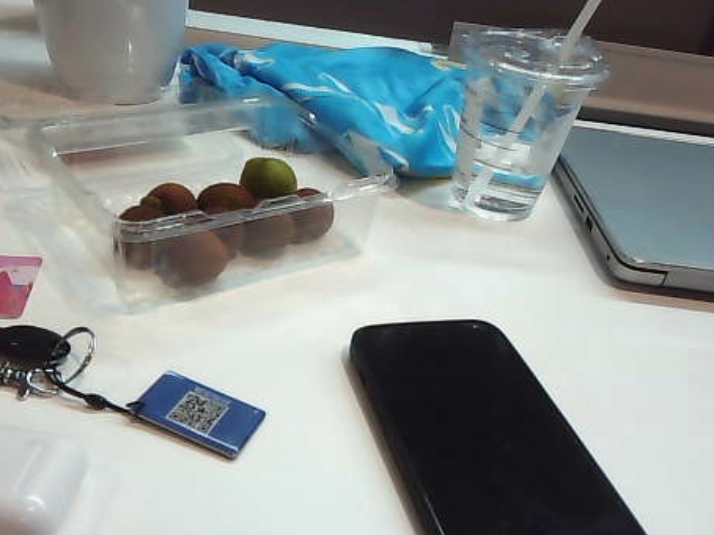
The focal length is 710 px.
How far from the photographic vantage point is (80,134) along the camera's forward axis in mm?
431

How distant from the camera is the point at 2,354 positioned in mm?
303

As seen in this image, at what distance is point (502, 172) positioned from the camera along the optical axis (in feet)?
1.57

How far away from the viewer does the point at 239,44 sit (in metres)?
0.73

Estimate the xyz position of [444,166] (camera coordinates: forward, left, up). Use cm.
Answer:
(52.0, -6.3, 7.3)

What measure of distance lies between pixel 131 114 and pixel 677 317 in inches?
13.88

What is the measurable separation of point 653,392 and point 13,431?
29.0 centimetres

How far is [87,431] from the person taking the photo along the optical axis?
0.923 feet

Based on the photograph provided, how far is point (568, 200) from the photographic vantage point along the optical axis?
1.738 ft

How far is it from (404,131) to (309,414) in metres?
0.28

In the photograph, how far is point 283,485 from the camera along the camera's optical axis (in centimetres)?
27.4

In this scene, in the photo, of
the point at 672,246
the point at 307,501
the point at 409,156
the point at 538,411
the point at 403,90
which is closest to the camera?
the point at 307,501

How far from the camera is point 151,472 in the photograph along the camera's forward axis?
0.27 metres

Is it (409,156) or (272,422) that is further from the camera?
(409,156)

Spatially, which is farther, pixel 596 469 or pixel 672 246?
pixel 672 246

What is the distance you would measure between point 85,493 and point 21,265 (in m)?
0.16

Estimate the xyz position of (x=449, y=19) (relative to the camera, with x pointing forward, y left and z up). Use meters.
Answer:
(0.777, -0.098, 0.264)

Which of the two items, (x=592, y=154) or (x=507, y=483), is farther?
(x=592, y=154)

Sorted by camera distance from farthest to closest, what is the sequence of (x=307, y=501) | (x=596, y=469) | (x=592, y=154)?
(x=592, y=154)
(x=596, y=469)
(x=307, y=501)

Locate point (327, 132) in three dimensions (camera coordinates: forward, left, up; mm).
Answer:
(530, 22, 99)

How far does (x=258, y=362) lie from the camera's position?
33.2cm

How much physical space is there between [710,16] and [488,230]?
18.40 inches

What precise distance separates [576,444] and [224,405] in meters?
0.15
